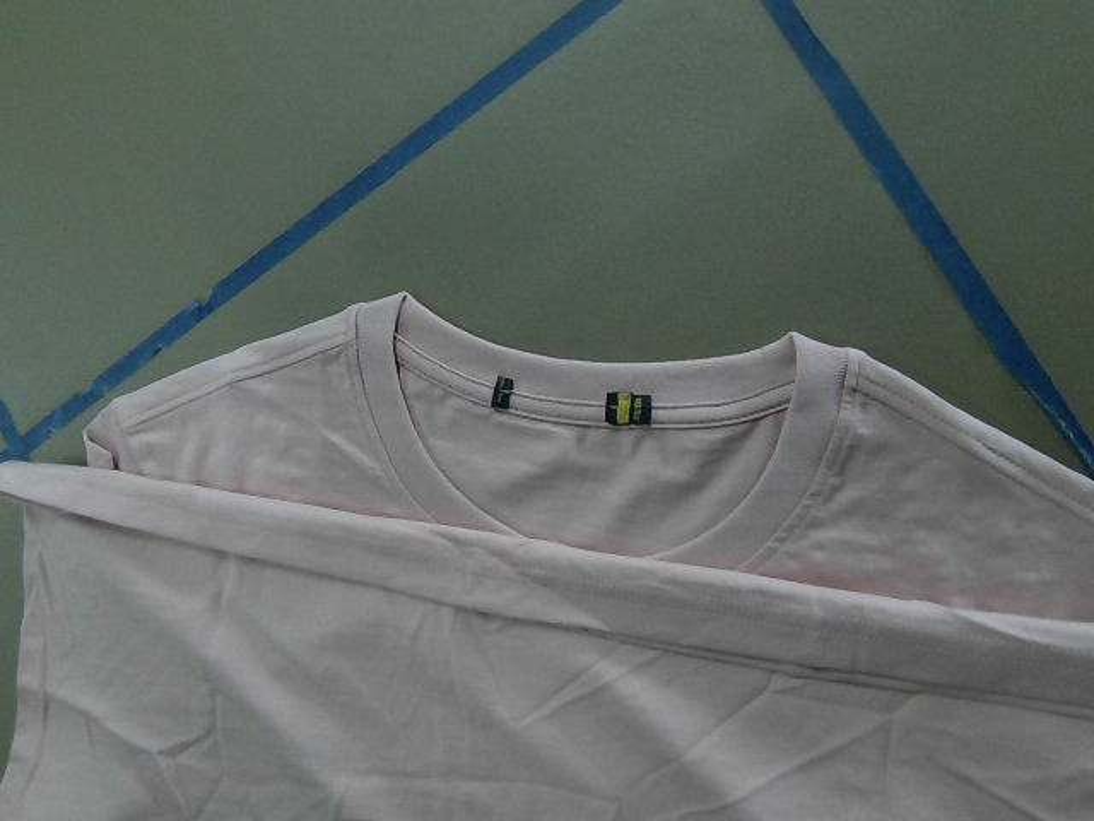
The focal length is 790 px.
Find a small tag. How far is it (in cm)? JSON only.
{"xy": [624, 409], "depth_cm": 29.7}
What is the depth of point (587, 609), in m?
0.300
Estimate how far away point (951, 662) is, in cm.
26.5
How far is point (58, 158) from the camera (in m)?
0.378
